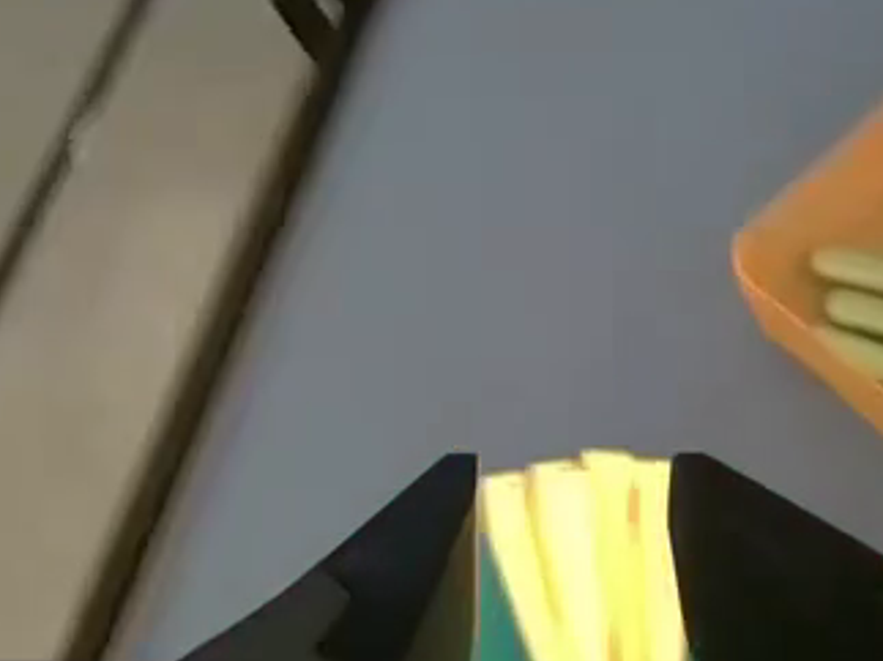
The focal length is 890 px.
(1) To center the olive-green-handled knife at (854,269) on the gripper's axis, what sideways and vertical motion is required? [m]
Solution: Right by 0.167 meters; down by 0.062 meters
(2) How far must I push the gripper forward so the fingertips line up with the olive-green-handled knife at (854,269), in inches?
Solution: Approx. 12.7 inches
